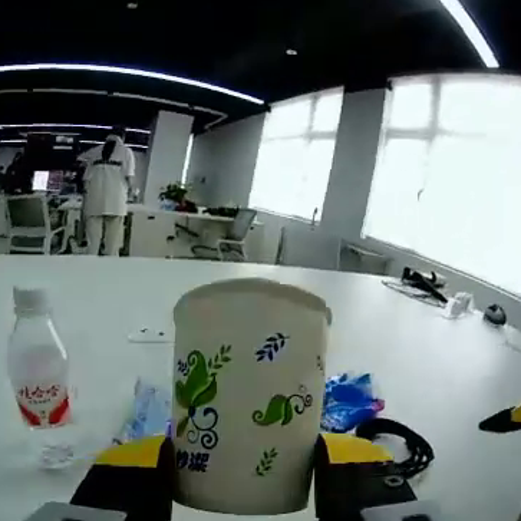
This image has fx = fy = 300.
### After a 90-degree counterclockwise rotation of the image, is the white paper cup positioned below or above the white lid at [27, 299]? Return JSON.
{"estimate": "above"}

### If the white paper cup were knocked directly away from the white lid, would it slide toward the right or left edge of the picture? Return JSON.
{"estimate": "right"}

